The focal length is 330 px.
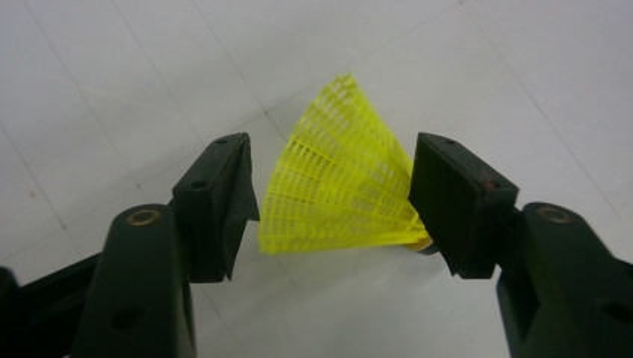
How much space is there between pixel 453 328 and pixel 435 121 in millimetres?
94

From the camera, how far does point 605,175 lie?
0.166 meters

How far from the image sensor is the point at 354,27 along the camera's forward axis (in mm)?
159

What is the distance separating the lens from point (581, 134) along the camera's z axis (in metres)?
0.168

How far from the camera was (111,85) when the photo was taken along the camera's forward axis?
13.5cm

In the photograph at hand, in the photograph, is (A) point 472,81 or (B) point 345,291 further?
(A) point 472,81

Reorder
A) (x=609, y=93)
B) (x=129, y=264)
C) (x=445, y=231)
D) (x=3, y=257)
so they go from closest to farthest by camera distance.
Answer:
(x=129, y=264) < (x=445, y=231) < (x=3, y=257) < (x=609, y=93)

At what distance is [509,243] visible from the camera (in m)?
0.079

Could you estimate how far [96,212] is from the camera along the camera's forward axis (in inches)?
4.95

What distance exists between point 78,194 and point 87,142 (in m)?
0.021

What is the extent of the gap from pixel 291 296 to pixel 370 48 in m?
0.120

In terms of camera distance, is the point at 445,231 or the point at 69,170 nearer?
the point at 445,231

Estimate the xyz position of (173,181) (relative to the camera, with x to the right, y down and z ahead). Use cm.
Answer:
(-5.9, 0.1, 13.2)

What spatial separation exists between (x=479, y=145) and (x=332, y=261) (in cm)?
9.2

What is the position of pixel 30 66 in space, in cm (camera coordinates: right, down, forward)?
(-11.7, -4.6, 13.1)

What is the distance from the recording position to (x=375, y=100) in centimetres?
15.3

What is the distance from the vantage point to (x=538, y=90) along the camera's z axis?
169 mm
